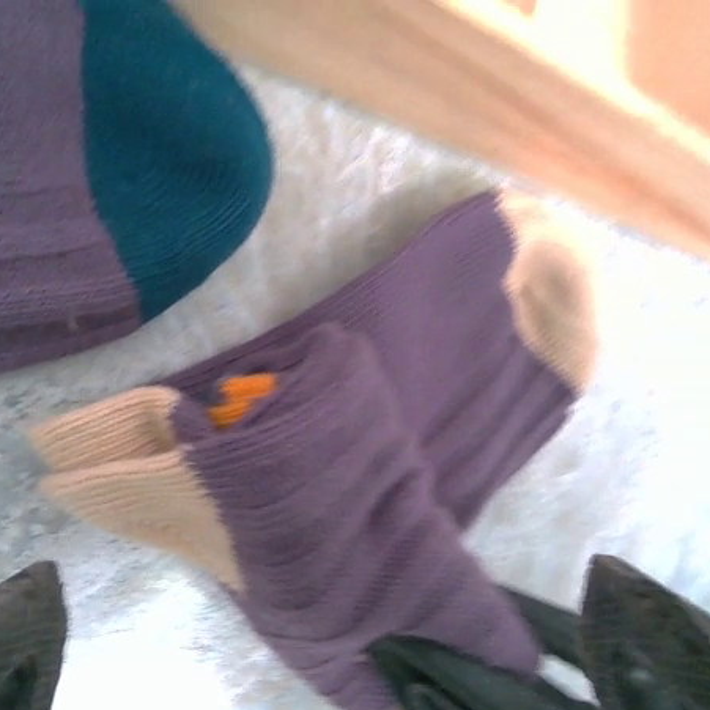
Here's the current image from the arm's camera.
Q1. What is the projected distance from the fingertips to the purple-and-tan knit sock @ (303, 502) along the approach direction? In millimeters, please. A rough figure will do. Just the number.
A1. 24

Q2. What lateral correction lines the TCP up with the purple-and-tan knit sock @ (303, 502)? In millimeters, please. A rough figure will do.
A2. left by 4

